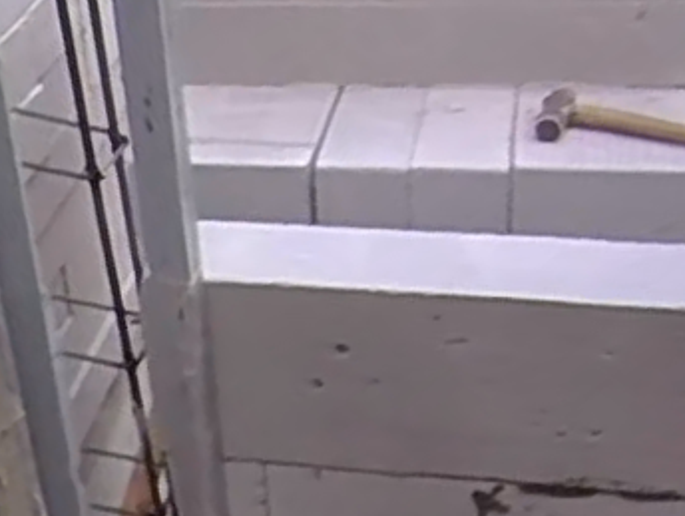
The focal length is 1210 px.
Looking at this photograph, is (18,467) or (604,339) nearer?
(18,467)

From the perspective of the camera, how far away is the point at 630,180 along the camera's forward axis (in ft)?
3.982

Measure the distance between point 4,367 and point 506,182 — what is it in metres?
0.583

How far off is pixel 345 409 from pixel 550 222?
13.42 inches

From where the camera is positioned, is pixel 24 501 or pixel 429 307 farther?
pixel 429 307

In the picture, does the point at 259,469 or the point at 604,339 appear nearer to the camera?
the point at 604,339

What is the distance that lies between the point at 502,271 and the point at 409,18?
0.448 meters

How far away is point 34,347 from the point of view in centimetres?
91.0

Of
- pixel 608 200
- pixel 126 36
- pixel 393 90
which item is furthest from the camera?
pixel 393 90

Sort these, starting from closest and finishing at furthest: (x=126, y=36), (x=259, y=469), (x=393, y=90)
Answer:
(x=126, y=36) → (x=259, y=469) → (x=393, y=90)

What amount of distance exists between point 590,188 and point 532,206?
2.42 inches

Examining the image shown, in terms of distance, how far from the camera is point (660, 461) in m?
1.035

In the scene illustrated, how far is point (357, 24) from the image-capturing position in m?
1.402

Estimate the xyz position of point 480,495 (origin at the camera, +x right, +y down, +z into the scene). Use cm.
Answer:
(12.7, 21.7, 110.2)

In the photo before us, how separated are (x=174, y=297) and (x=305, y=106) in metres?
0.496

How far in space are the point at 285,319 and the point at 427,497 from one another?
228 mm

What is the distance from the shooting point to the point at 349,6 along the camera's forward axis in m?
1.375

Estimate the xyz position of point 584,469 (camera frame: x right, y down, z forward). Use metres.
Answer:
(0.212, 0.185, 1.059)

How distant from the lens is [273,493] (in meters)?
1.146

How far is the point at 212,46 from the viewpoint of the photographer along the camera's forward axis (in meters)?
1.444

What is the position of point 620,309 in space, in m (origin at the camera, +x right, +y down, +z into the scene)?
(0.217, 0.041, 0.956)

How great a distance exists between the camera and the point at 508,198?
1.246 m

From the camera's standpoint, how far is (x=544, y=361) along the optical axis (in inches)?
39.56
